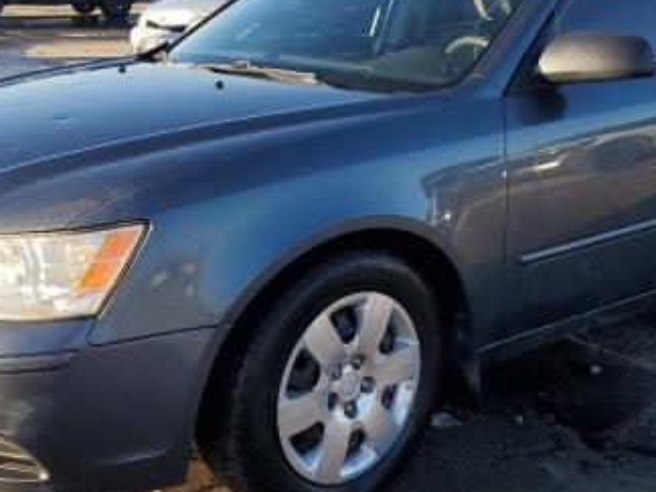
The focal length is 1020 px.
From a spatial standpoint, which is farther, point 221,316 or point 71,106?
point 71,106

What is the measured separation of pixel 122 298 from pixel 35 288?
19 centimetres

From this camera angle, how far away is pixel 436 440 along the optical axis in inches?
130

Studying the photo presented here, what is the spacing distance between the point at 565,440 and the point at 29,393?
1804 millimetres

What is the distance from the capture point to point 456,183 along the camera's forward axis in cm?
283

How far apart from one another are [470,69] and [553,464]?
1.24m

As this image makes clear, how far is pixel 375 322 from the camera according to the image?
2.76m

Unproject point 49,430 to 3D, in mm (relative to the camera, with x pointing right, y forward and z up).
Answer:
(-616, 2295, -407)

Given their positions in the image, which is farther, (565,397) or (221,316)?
(565,397)

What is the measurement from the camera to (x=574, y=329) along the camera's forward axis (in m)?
3.36

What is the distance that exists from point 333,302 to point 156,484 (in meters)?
0.62

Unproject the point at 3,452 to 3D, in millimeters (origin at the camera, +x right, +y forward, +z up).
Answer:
(-736, 2351, -466)

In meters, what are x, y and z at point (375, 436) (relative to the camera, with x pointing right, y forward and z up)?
(0.13, 2.87, -0.53)

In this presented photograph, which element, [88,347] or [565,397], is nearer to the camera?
[88,347]

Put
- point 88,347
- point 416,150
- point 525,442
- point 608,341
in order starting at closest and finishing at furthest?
point 88,347
point 416,150
point 525,442
point 608,341

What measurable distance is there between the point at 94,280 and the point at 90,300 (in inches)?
1.8

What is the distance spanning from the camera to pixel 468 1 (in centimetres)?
337

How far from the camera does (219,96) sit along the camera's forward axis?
3.04 m

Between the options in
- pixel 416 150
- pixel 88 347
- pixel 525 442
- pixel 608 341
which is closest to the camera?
pixel 88 347

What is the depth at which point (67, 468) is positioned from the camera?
2.36m

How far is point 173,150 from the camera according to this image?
2533mm

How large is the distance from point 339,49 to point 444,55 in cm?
42

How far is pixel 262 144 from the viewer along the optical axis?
101 inches
